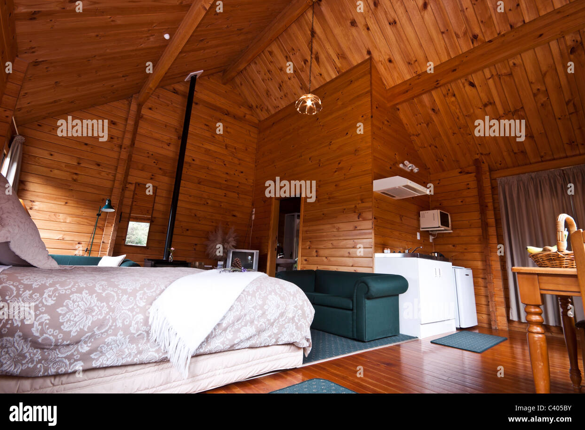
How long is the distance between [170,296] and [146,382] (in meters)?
0.43

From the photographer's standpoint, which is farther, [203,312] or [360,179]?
[360,179]

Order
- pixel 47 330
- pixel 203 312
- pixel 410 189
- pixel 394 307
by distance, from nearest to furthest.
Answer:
pixel 47 330 → pixel 203 312 → pixel 394 307 → pixel 410 189

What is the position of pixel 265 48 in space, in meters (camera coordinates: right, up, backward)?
(-0.52, 3.16, -5.37)

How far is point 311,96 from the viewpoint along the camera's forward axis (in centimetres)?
367

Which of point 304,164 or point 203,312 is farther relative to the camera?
point 304,164

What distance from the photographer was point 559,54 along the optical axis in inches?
135

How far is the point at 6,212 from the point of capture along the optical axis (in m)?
1.37

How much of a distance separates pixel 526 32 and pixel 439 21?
0.98 meters

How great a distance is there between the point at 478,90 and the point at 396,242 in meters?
2.46

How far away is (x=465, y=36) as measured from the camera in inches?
147

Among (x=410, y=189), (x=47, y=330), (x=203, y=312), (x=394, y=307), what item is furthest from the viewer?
(x=410, y=189)

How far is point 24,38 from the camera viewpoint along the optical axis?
2.51 meters

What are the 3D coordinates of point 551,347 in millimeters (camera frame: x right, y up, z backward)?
(2800, -1436, -3140)

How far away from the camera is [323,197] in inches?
190

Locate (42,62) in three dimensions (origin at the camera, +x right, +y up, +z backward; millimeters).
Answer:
(-2574, 1571, -2901)

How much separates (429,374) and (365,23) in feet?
14.8

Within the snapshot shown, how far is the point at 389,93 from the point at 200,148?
3719 mm

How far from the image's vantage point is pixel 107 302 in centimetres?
136

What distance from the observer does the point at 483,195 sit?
479 centimetres

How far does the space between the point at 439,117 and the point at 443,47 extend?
3.41 feet

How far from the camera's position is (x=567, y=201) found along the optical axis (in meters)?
4.01

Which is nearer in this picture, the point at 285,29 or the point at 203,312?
the point at 203,312
